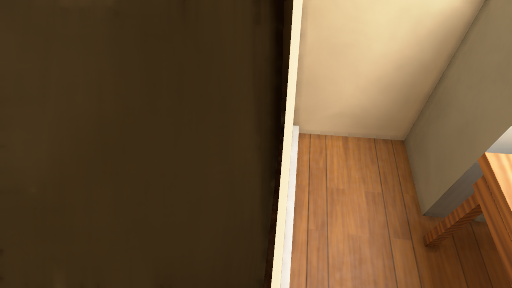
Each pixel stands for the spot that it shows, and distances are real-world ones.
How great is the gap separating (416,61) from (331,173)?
0.925 metres

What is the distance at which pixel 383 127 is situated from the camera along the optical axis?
7.120 ft

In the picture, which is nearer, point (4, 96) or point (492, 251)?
point (4, 96)

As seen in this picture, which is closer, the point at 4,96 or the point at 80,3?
the point at 4,96

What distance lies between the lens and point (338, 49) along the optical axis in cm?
170.5

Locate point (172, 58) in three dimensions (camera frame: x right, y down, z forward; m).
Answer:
(-0.068, -0.069, 0.225)

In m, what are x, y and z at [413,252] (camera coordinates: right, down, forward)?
(0.972, 0.670, 1.714)

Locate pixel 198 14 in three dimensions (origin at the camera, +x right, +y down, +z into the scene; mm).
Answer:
(-57, -128, 274)

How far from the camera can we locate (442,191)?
1633mm

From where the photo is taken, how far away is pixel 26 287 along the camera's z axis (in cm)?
11.1

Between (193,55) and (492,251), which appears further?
(492,251)

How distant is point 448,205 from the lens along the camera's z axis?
1.711 meters

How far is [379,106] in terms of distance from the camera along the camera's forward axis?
2011mm

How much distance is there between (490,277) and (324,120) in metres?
1.391

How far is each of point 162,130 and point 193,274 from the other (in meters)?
0.192

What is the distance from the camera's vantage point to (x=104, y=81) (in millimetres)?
147

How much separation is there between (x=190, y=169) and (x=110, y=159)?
130mm

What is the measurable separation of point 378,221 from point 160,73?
6.393 feet

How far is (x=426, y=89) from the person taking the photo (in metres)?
1.842

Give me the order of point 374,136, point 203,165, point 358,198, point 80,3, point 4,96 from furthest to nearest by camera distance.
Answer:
1. point 374,136
2. point 358,198
3. point 203,165
4. point 80,3
5. point 4,96

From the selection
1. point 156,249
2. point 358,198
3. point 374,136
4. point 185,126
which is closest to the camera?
point 156,249

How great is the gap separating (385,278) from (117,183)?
1858 mm

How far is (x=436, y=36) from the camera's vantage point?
5.115 ft
